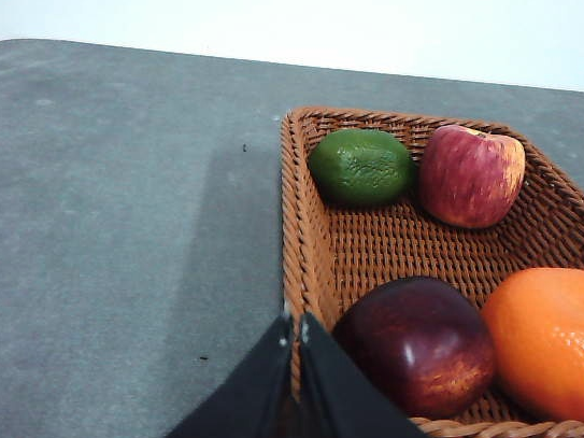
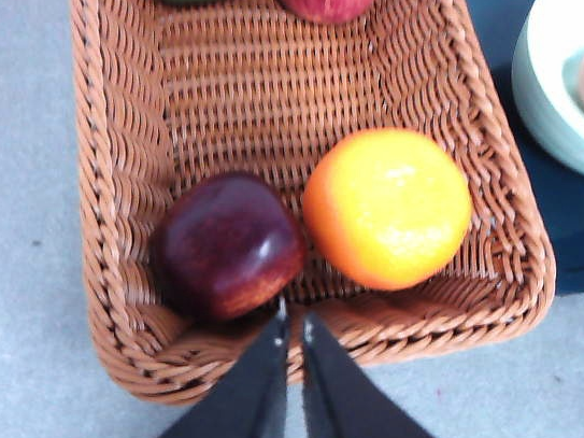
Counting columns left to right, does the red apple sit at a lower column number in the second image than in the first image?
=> yes
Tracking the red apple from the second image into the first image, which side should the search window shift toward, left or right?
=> right
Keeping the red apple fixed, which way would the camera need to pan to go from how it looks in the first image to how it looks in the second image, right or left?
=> right
